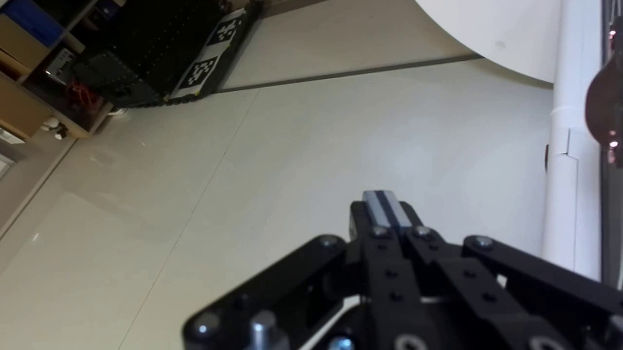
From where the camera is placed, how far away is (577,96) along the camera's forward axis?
38.1cm

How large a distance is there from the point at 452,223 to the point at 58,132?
2372 millimetres

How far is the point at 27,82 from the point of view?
6.559 ft

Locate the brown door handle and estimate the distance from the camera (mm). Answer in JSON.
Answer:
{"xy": [601, 102], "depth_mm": 180}

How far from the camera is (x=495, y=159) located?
728 mm

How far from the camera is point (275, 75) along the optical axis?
1373mm

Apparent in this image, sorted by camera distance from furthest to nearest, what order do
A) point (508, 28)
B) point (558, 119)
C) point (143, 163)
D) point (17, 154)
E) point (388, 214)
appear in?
1. point (17, 154)
2. point (143, 163)
3. point (508, 28)
4. point (558, 119)
5. point (388, 214)

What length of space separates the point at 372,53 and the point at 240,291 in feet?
3.717

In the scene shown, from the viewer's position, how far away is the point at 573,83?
392 millimetres

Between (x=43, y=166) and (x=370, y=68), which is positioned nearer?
(x=370, y=68)

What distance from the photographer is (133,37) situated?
1.710 m

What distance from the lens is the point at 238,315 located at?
0.086 meters

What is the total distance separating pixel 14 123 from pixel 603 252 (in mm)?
2491

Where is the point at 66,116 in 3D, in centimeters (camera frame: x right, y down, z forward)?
(-141.8, -34.0, 207.3)

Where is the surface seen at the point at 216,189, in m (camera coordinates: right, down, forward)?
(-0.311, 0.048, 1.180)

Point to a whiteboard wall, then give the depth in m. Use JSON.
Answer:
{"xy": [292, 146], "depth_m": 1.090}

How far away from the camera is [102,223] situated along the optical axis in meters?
1.454

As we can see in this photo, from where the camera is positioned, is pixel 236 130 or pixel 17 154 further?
pixel 17 154

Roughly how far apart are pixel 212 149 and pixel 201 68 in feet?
1.997
